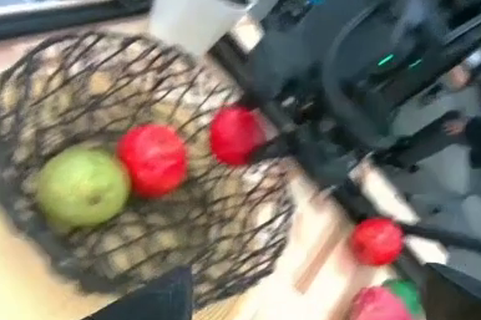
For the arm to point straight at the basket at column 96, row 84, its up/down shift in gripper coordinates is 0.038 metres up.
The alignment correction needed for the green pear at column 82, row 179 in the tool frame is 0.182 metres left and 0.041 metres down.
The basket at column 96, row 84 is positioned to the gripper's left.
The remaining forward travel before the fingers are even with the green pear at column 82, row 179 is 0.257 metres.
